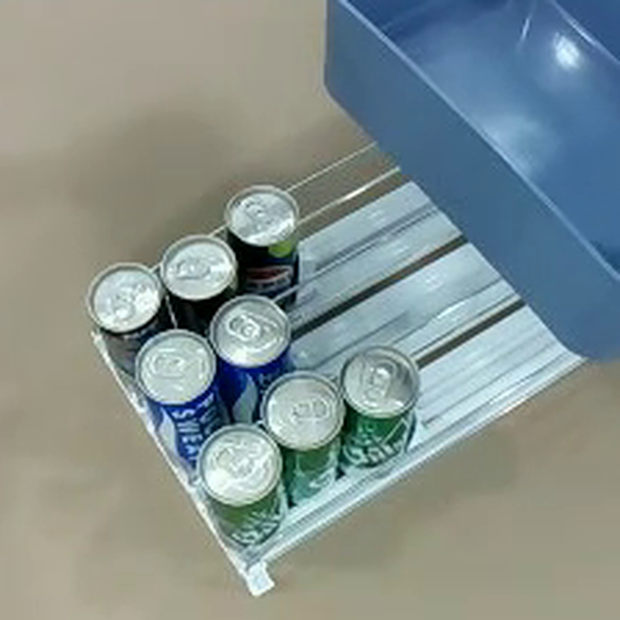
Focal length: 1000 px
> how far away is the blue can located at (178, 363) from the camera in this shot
Roughly 62.7 cm
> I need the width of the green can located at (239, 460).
Roughly 4.7 cm
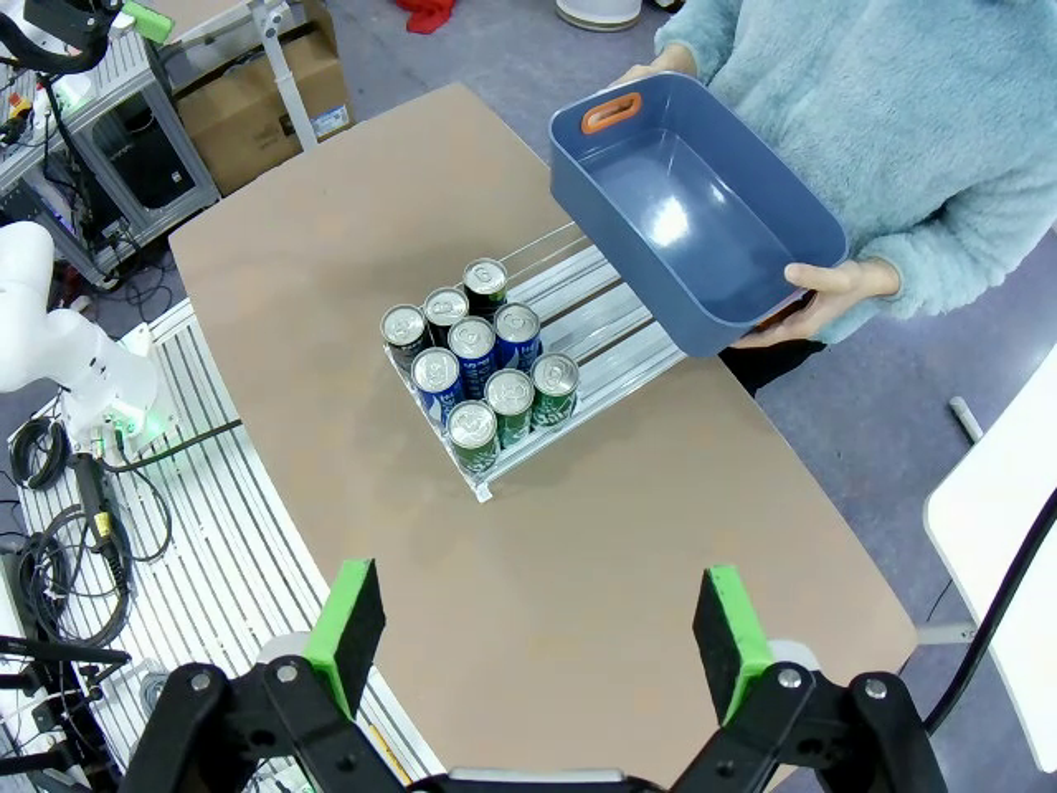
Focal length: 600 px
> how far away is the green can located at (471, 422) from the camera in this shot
Roughly 60.7 cm
